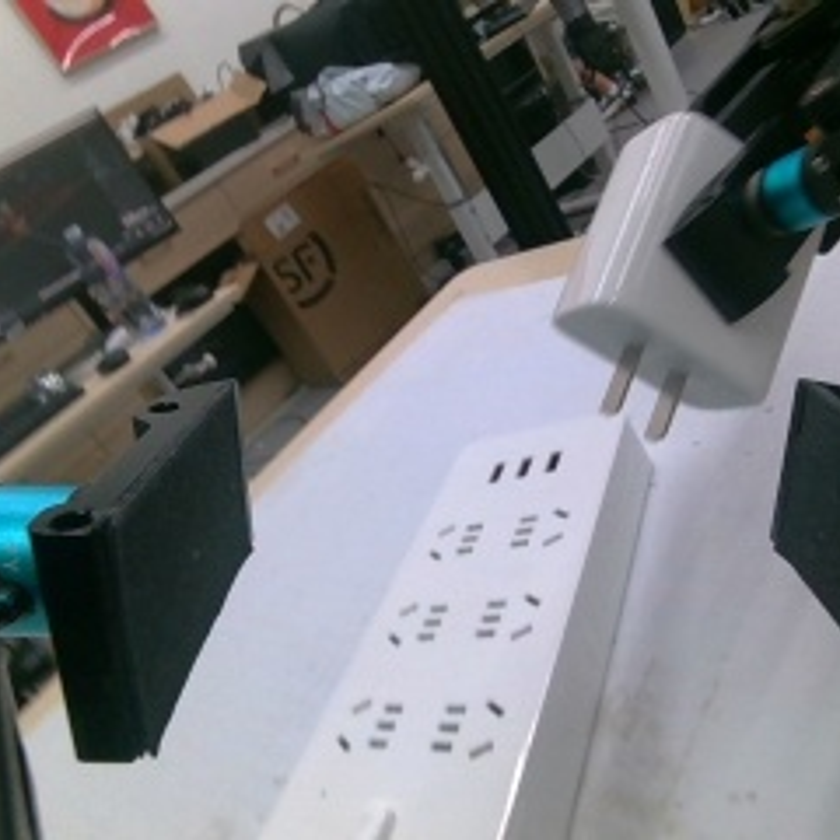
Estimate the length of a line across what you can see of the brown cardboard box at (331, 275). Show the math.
Real span ≈ 54.8 cm
Edges: (265, 320), (390, 236)
Apparent span = √((390 − 265)² + (320 − 236)²) = 151 px
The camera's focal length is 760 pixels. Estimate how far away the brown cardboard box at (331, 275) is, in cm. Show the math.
Depth = focal length × real span / apparent span = 760 × 54.8 / 151 = 275.8 cm
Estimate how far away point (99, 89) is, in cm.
303.8
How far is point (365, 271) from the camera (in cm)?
273.7
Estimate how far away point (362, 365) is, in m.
2.73
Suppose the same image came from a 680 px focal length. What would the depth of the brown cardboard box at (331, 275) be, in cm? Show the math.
Depth = focal length × real span / apparent span = 680 × 54.8 / 151 = 246.8 cm
